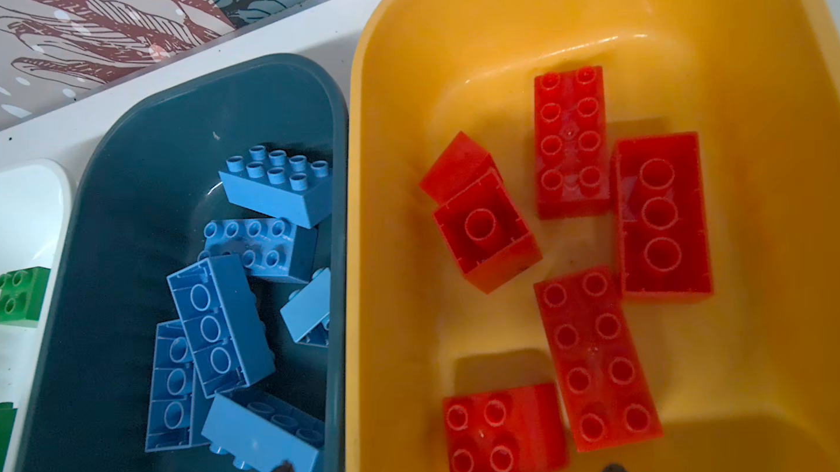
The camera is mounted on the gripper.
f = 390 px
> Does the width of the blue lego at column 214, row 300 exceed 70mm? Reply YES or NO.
NO
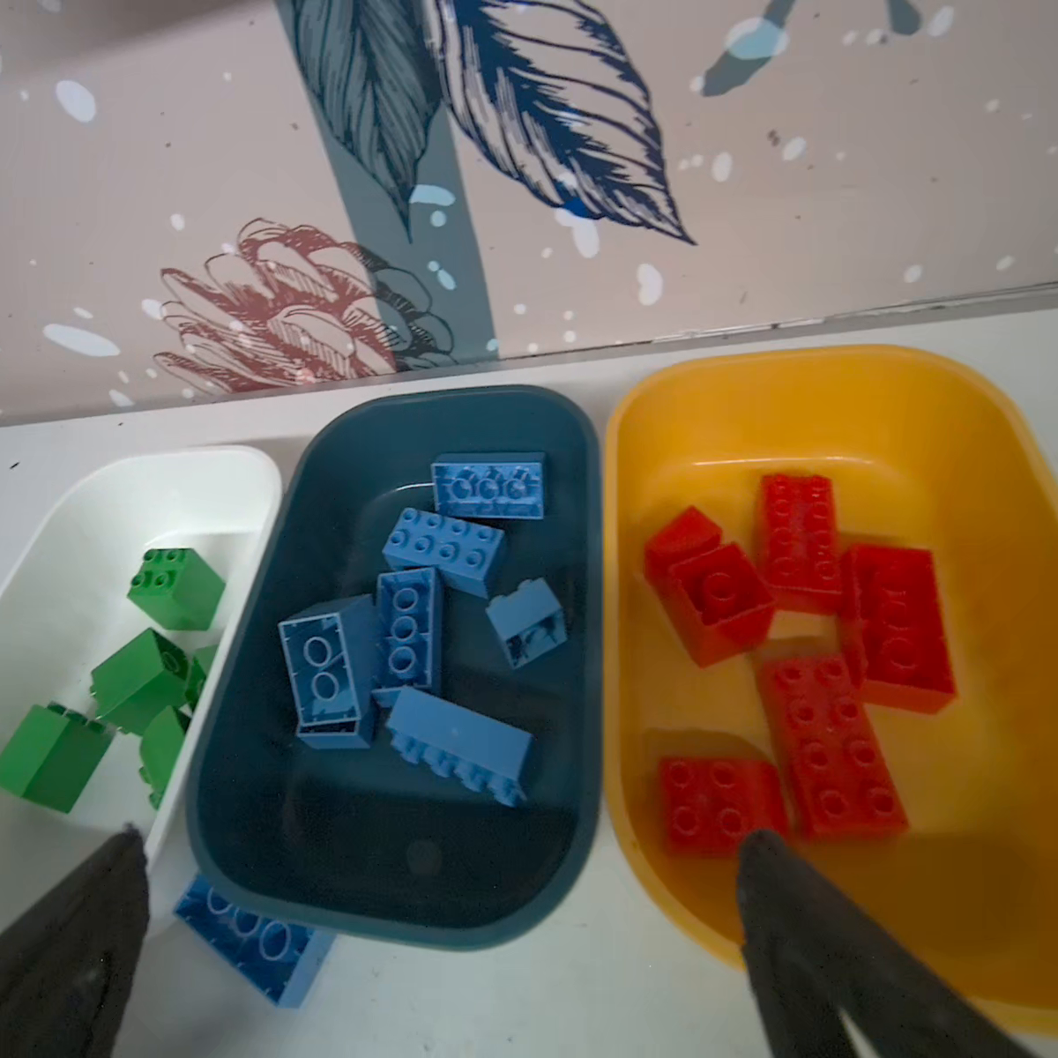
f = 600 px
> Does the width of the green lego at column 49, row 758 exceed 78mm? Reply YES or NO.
NO
